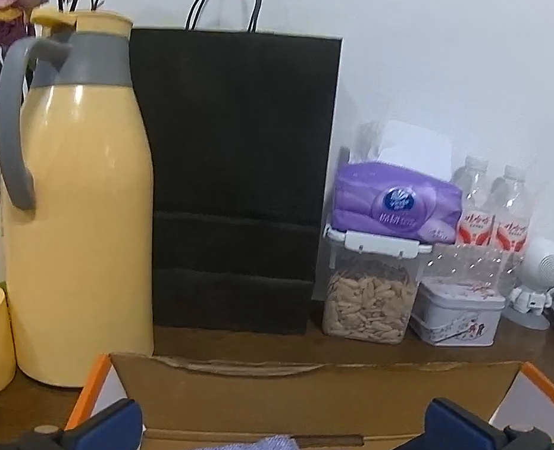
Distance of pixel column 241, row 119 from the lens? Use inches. 17.7
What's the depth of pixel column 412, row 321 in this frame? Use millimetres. 529
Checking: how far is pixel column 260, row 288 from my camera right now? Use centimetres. 48.0
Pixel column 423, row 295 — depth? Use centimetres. 51.4
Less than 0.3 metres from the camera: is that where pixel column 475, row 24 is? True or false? false
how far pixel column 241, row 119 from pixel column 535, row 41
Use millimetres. 469
